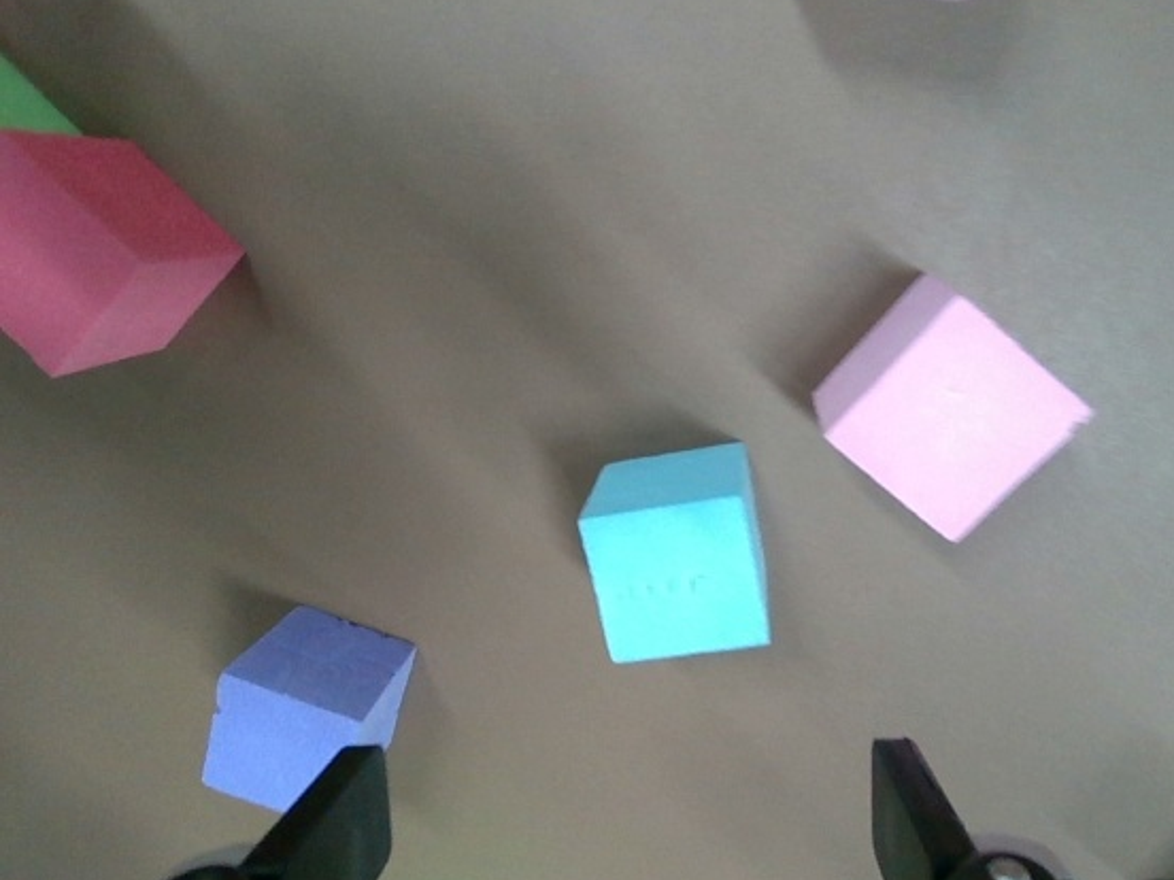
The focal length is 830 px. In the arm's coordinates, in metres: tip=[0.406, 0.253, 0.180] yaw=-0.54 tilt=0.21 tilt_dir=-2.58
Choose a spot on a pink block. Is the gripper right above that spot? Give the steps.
Pink block: at (938, 404)
Spot straight below the gripper: (685, 516)
Gap right in the image ≈ 0.082 m
Gap up in the image ≈ 0.040 m
Image right, in the arm's axes = (cos(yaw), sin(yaw)) = (cos(-0.54), sin(-0.54)) = (0.858, -0.514)
Image up, in the arm's axes = (-sin(yaw), cos(yaw)) = (0.514, 0.858)
Move = gap right * image right + gap up * image up = 0.082 * (0.858, -0.514) + 0.040 * (0.514, 0.858) = (0.091, -0.008) m
New position = tip + move = (0.406, 0.253) + (0.091, -0.008) = (0.497, 0.245) m
Length of the move = sqrt(0.091^2 + (-0.008)^2) = 0.091 m
Lined up (within 0.02 m)? 0.091 >= 0.02, so no
